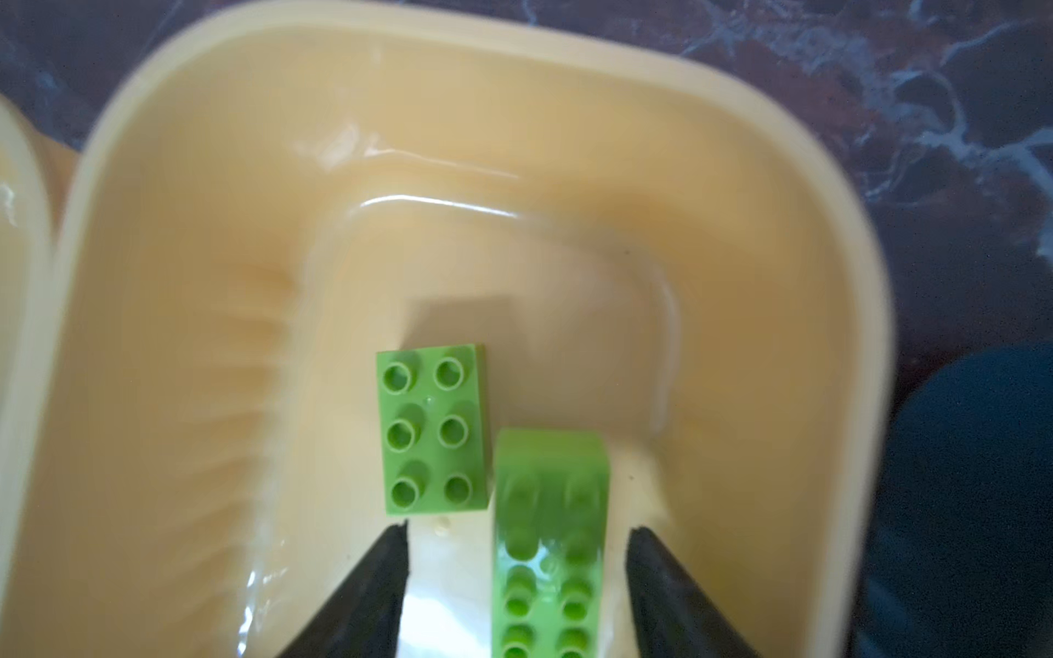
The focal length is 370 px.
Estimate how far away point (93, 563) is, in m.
0.097
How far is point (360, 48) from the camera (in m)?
0.081
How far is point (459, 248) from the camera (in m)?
0.136
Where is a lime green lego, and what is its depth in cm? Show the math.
Position in the image: (429, 382)
Opposite edges: (381, 434), (485, 427)
Size in pixels = √((485 - 381)² + (434 - 427)²) = 104 px
True size ≈ 3.1 cm
Depth = focal length · true size / size in pixels = 370 · 3.1 / 104 = 11.0 cm
